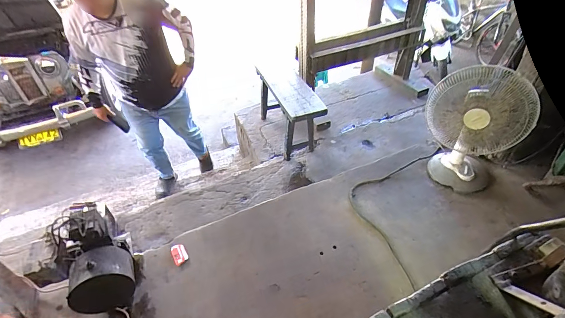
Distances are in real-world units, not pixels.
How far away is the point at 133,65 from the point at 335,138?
1.45 metres

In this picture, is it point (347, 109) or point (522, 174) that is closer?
point (522, 174)

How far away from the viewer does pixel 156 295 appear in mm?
1310

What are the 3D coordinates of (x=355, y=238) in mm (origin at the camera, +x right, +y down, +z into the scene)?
(337, 368, 1456)

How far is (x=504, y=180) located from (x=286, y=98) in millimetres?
1318

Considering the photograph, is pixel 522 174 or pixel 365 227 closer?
pixel 365 227

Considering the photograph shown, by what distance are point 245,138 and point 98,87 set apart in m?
1.08

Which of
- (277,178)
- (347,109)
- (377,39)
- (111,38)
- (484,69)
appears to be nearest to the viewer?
(484,69)

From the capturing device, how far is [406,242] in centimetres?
144.6

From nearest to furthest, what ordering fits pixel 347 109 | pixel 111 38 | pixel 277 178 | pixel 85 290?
1. pixel 85 290
2. pixel 111 38
3. pixel 277 178
4. pixel 347 109

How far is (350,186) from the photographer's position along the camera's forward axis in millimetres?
1671

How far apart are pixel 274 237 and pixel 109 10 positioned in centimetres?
130.1

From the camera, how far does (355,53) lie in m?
2.37

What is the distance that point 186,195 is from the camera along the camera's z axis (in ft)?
6.57

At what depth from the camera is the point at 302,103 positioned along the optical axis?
6.368 feet

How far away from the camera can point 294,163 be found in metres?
2.18

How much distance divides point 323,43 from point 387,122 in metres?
0.80

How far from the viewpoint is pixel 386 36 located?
2.46 m

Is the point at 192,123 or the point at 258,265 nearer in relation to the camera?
the point at 258,265

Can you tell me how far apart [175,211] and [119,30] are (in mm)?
1053

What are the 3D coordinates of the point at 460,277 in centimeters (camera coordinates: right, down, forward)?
(24.6, 16.4, 43.7)

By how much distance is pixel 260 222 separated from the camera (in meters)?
1.52

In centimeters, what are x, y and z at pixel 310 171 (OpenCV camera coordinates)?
(19.3, 8.4, 212.9)
